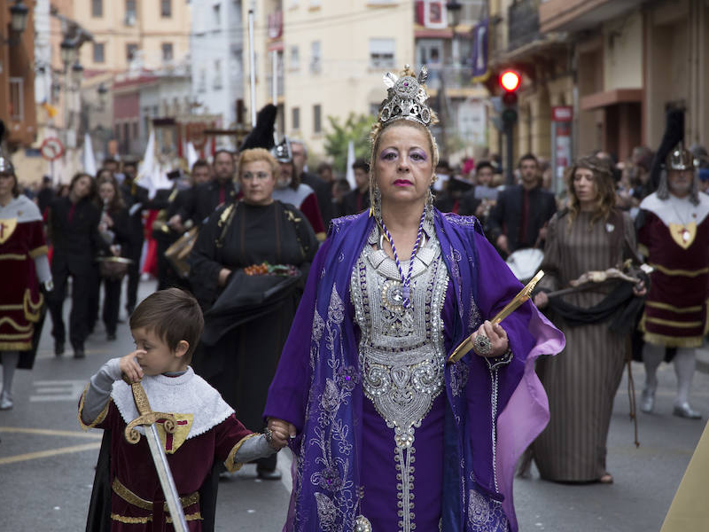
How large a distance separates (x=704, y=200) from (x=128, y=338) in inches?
317

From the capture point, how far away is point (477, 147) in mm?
51197

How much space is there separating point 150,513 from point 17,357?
6.90m

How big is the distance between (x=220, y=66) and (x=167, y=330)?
7417 cm

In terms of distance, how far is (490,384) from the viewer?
4.40 metres

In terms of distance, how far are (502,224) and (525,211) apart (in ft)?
0.92

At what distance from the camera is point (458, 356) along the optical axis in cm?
429

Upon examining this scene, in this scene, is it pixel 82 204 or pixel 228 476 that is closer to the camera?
pixel 228 476

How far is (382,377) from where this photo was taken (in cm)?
433

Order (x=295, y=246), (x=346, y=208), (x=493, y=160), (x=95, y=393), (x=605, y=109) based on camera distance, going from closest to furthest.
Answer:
(x=95, y=393) < (x=295, y=246) < (x=346, y=208) < (x=493, y=160) < (x=605, y=109)

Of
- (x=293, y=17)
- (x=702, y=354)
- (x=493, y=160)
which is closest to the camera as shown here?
(x=702, y=354)

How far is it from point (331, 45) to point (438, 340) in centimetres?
6356

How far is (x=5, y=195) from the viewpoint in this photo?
35.2 feet

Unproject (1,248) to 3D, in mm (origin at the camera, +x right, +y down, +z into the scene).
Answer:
(-2989, -146, 10652)

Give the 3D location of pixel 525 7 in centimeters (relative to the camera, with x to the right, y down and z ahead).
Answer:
(455, -685, 3320)

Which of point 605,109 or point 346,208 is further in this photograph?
point 605,109

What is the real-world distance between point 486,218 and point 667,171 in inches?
166

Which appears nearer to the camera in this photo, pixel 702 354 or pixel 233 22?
pixel 702 354

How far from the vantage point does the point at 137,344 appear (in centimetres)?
432

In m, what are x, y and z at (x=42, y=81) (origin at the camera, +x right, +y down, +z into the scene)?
(-14.01, -8.29, 56.44)

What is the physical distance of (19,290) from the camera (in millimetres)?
10713

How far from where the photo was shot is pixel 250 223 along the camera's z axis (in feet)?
25.3

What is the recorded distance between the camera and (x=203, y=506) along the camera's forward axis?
175 inches
